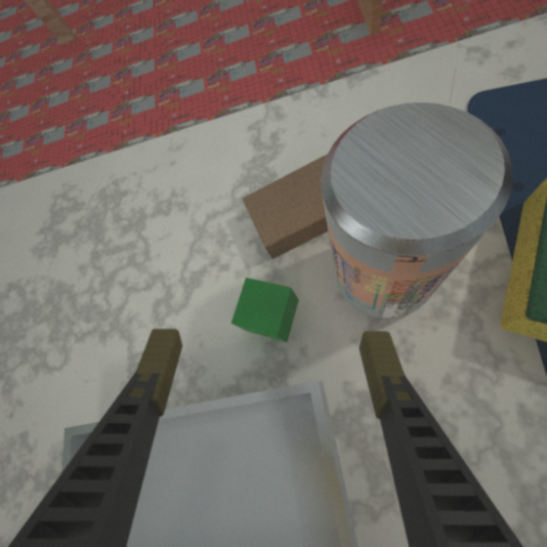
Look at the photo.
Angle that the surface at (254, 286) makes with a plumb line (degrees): 90 degrees
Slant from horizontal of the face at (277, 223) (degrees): 0 degrees
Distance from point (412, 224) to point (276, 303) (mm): 112 mm
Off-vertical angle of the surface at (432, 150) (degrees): 90 degrees
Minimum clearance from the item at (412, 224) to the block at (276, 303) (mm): 30 mm
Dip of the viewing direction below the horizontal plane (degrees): 67 degrees
